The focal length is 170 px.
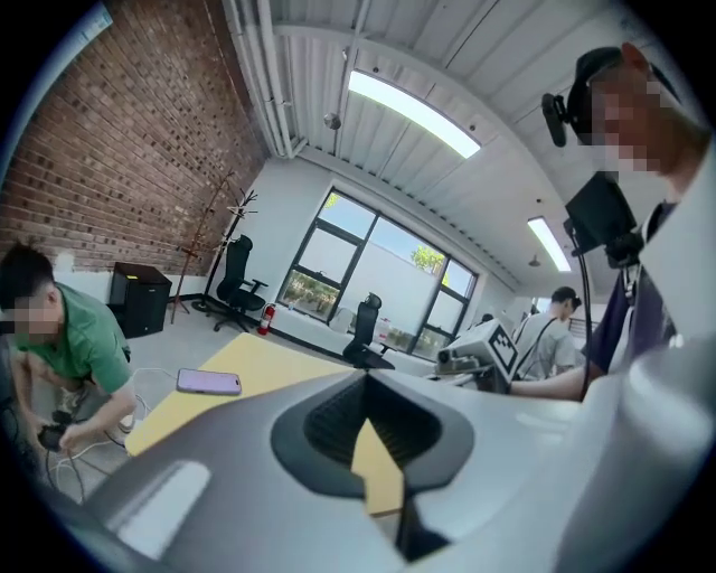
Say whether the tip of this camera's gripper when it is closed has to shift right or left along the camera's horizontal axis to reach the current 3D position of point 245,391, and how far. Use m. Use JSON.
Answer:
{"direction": "left", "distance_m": 0.299}

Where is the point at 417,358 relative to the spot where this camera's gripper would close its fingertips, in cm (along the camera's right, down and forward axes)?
(106.4, 134.8, 286.6)

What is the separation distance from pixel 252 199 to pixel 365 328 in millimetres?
2350

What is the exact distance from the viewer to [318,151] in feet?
7.401

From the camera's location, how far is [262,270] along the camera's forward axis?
2.226 metres

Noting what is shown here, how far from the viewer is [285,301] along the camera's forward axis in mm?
2636

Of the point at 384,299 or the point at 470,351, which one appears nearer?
the point at 470,351

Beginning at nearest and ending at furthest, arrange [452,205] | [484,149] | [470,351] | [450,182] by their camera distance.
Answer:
[470,351]
[484,149]
[450,182]
[452,205]

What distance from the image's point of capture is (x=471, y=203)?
2034mm

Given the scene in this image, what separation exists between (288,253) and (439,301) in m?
2.834

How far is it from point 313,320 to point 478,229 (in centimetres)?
316.8

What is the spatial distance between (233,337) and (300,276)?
1362 millimetres

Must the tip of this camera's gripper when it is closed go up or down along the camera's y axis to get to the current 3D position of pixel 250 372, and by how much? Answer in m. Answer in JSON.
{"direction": "down", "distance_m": 0.202}

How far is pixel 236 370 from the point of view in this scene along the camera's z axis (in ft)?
1.245

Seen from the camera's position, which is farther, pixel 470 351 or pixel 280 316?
pixel 280 316

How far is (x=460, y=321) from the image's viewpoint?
10.474 ft

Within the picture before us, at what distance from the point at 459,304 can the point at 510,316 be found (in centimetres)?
152.6

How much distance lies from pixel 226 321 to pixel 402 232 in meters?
3.066

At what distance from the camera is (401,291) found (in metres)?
2.971

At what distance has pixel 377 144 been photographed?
5.981 ft

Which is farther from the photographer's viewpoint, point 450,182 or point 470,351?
point 450,182

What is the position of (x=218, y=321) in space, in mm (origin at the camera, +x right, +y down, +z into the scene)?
(-1828, 464, 1744)

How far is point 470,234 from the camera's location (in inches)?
106.34

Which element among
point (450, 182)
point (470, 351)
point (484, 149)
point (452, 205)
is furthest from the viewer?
point (452, 205)

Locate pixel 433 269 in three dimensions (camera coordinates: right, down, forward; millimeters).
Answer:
(1394, -319, 3108)

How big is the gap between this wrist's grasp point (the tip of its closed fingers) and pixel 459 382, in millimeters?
97

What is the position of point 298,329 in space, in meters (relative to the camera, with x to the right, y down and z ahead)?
(-0.954, 0.663, 2.391)
